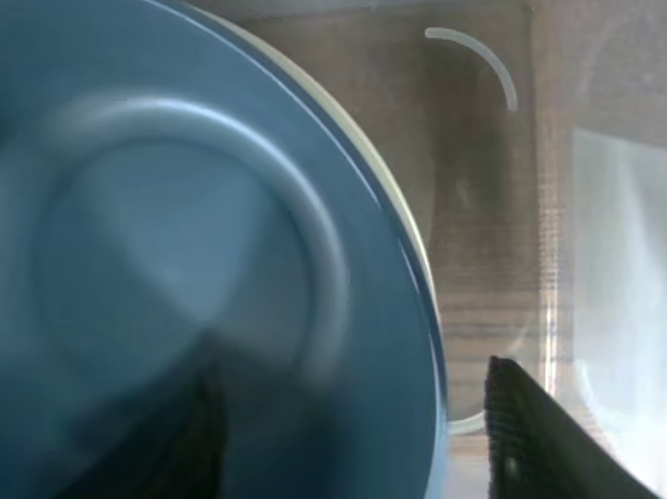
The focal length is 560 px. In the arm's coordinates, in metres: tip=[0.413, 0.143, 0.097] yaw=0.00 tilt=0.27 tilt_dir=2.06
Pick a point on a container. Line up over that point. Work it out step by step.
Container: at (515, 16)
Spot straight below the gripper: (381, 231)
Gap right in the picture ≈ 0.042 m
Gap up in the picture ≈ 0.073 m
Picture right, in the arm's axes = (cos(yaw), sin(yaw)) = (cos(0.00), sin(0.00)) = (1.000, 0.000)
Picture up, in the arm's axes = (-sin(yaw), cos(yaw)) = (0.000, 1.000)
Move = gap right × picture right + gap up × picture up = 0.042 × (1.000, 0.000) + 0.073 × (0.000, 1.000) = (0.042, 0.073) m
New position = tip + move = (0.413, 0.143) + (0.042, 0.073) = (0.455, 0.216) m
Length of the move = √(0.042² + 0.073²) = 0.084 m
Lined up already (within 0.02 m)? 0.084 ≥ 0.02, so no
